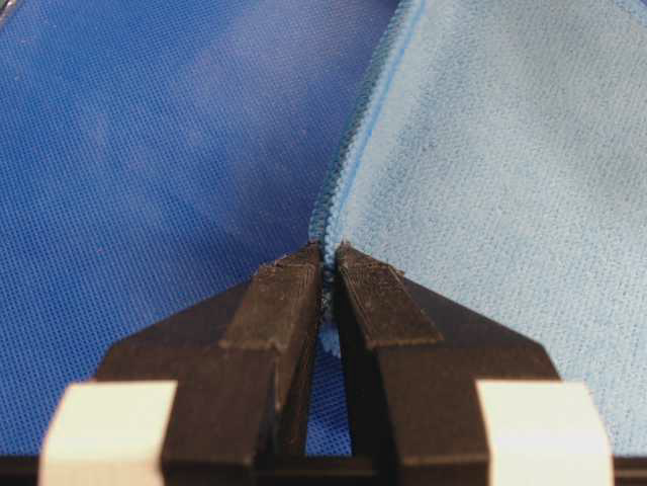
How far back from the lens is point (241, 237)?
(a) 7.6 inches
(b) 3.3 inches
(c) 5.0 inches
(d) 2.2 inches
a
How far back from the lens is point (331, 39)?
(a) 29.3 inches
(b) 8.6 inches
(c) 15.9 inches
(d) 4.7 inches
b
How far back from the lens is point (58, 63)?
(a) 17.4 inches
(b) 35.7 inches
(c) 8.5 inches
c
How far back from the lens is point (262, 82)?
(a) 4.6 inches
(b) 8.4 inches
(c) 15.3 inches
b
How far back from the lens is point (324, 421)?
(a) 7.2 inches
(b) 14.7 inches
a
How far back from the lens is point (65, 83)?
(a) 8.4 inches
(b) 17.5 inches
a
